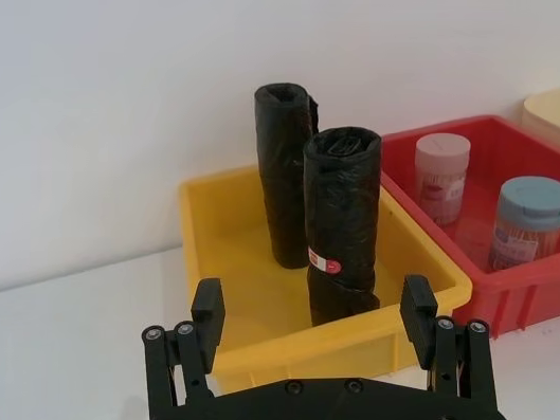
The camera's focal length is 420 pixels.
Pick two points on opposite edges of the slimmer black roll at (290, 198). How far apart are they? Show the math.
Actual span ≈ 16.2 cm
Opposite edges: (284, 84), (294, 268)
Span in the image = sqrt((294 - 284)^2 + (268 - 84)^2) = 184 px
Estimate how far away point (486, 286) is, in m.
0.268
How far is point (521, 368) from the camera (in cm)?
30.2
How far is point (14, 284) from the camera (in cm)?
38.9
